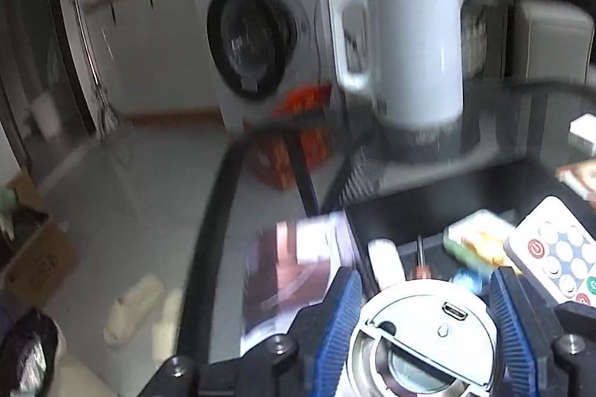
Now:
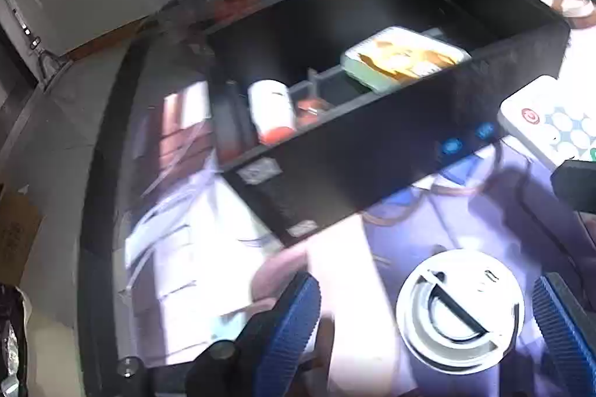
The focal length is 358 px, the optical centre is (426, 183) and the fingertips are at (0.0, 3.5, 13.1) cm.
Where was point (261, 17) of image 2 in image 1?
[388, 197]
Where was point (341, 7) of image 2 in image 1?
[442, 191]
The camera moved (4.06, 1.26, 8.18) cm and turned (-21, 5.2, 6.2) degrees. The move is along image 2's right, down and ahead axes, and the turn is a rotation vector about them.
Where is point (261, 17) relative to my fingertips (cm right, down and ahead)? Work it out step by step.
In image 1: (388, 197)
Lens distortion: too large to triangulate
Depth: about 17.9 cm
Right of the camera: about -9.7 cm
Down from the camera: about -9.8 cm
Offset = (right, down, depth) - fingertips = (-9.7, -9.8, 17.9) - (0.0, 3.5, 13.1) = (-9.7, -13.3, 4.8) cm
Between the fingers? no
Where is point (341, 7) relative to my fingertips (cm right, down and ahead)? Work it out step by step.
In image 1: (442, 191)
Lens distortion: too large to triangulate
Depth: about 20.4 cm
Right of the camera: about -5.4 cm
Down from the camera: about -11.2 cm
Offset = (right, down, depth) - fingertips = (-5.4, -11.2, 20.4) - (0.0, 3.5, 13.1) = (-5.4, -14.7, 7.3) cm
Between the fingers? no
